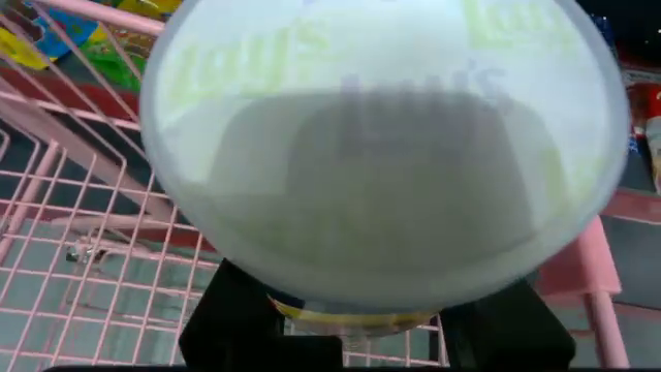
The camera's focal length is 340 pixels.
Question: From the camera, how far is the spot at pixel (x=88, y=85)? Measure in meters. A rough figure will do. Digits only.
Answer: 0.37

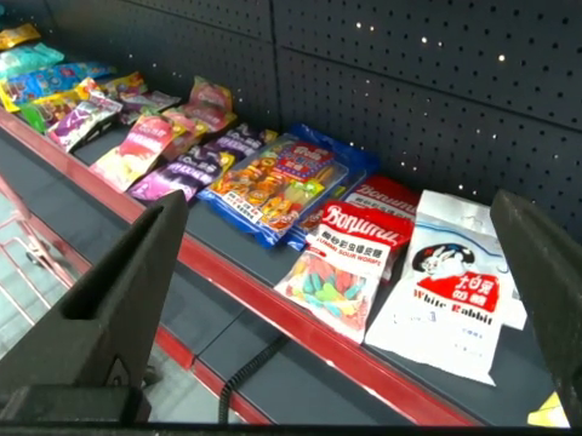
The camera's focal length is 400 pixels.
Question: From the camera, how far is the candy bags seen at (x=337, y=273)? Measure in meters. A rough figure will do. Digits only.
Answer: 0.50

